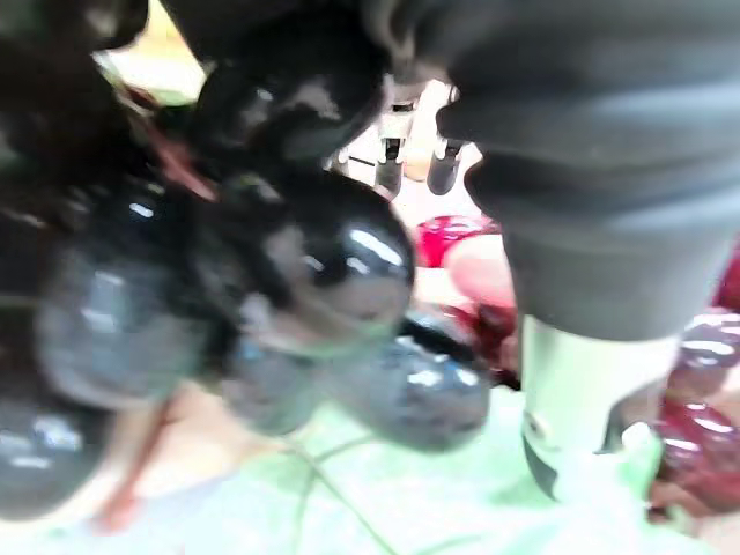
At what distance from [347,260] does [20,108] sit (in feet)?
0.261

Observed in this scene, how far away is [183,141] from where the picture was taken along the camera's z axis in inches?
2.91

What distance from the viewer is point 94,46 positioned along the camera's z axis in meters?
0.075

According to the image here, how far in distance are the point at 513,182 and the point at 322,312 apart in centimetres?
3.9

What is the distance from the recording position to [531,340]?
7.1 cm

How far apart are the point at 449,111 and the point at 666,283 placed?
43 mm

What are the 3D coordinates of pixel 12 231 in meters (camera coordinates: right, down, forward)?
(-0.077, -0.014, 0.076)

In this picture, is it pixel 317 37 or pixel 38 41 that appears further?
pixel 317 37

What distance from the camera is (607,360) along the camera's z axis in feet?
0.205

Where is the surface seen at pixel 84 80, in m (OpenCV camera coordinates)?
(-0.063, -0.047, 0.077)

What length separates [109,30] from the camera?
6.4 cm

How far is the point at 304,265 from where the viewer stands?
0.065 meters

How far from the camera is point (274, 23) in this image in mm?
73

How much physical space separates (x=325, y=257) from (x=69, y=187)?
2.33 inches

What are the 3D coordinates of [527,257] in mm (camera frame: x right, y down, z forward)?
(25, -7, 60)

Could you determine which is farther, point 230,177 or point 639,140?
point 230,177

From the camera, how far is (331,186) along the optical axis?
0.213 feet

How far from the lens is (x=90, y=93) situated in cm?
7.6

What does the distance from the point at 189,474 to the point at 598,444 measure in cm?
10.7

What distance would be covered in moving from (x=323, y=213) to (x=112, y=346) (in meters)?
0.053

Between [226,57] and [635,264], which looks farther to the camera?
[226,57]
